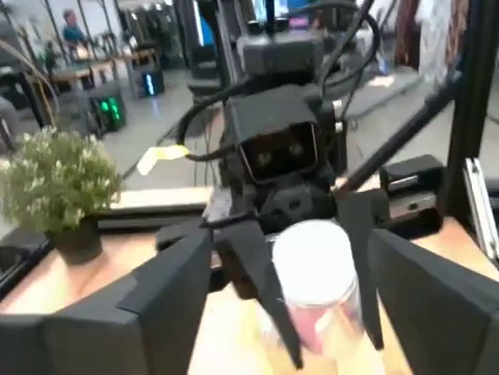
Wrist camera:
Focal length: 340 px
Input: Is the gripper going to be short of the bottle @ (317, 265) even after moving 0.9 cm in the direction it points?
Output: yep
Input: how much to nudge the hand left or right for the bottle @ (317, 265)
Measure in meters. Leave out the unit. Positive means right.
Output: 0.014
